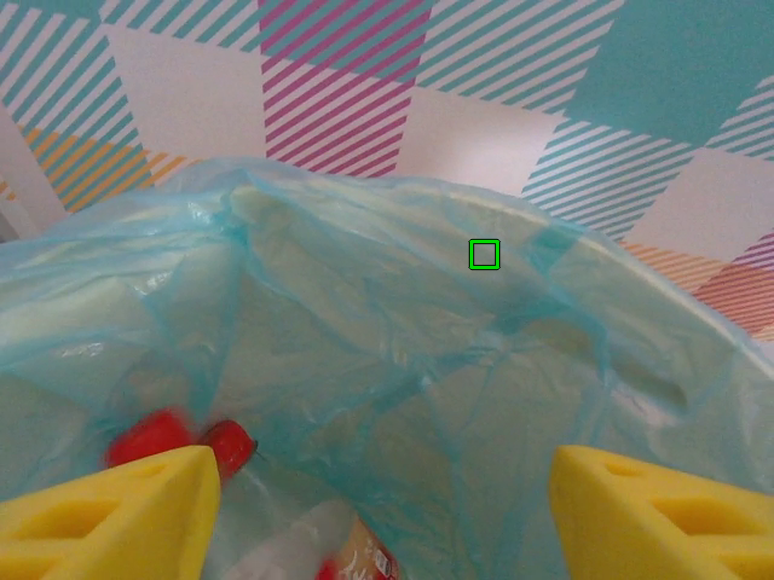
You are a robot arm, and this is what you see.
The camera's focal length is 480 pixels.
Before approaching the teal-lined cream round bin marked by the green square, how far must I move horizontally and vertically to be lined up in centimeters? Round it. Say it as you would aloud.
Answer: right three centimetres, up one centimetre
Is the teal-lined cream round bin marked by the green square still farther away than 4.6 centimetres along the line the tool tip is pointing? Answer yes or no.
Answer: yes
